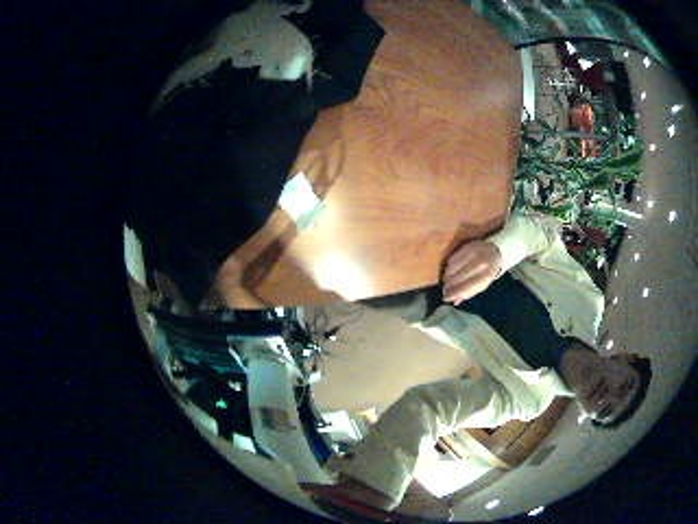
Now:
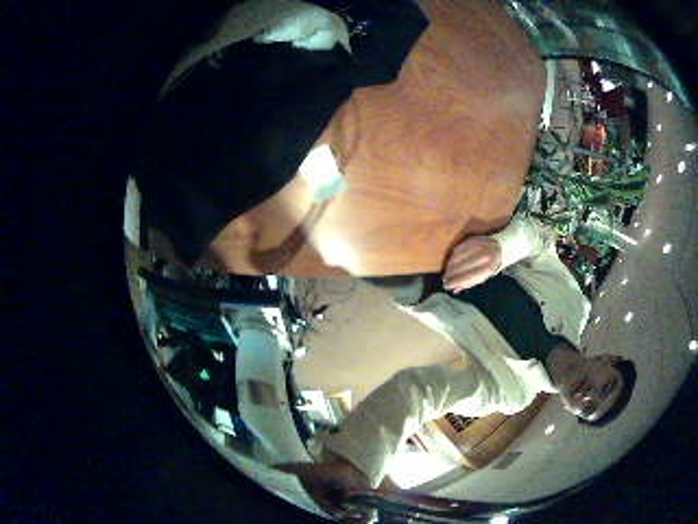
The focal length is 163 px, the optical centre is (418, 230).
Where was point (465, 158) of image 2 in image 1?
[446, 163]
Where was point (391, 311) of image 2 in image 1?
[403, 327]
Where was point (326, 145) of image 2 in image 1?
[300, 174]
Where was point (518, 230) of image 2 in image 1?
[517, 228]
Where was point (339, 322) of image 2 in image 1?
[354, 342]
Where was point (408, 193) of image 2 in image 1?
[392, 208]
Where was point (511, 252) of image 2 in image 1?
[511, 253]
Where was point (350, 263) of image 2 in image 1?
[342, 288]
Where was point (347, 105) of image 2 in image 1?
[315, 130]
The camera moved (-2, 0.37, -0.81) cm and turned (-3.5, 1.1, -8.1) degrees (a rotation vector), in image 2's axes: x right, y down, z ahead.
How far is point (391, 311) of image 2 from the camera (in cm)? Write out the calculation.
In image 1: (403, 327)
Lens distortion: too large to triangulate
Depth ≈ 148.3 cm
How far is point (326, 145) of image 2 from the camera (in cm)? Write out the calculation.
In image 1: (300, 174)
Lens distortion: too large to triangulate
Depth ≈ 13.9 cm
